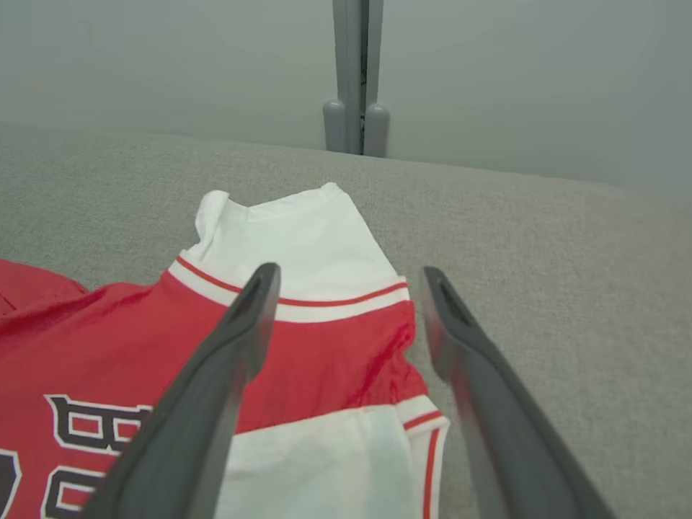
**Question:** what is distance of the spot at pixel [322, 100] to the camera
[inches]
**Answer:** 22.0

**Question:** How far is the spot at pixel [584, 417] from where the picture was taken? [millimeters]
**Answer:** 185

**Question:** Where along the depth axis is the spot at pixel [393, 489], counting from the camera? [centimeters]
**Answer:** 15.9

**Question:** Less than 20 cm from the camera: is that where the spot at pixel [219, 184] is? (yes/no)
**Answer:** no

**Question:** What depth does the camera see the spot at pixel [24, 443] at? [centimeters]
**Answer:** 17.9

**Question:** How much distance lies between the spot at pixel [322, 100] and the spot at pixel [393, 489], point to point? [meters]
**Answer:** 0.541

